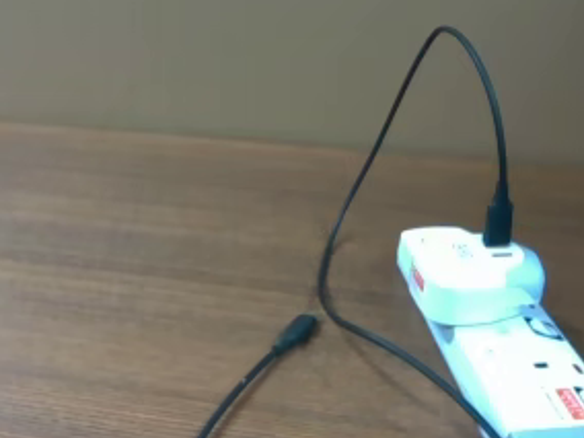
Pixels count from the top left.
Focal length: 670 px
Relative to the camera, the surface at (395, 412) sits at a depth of 34.9 cm.
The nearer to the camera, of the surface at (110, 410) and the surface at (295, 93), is the surface at (110, 410).
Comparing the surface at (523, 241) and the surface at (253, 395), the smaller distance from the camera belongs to the surface at (253, 395).
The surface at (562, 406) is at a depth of 32.1 cm.
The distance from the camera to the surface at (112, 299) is 41.8 cm.
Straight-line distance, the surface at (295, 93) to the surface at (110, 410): 36.4 cm.
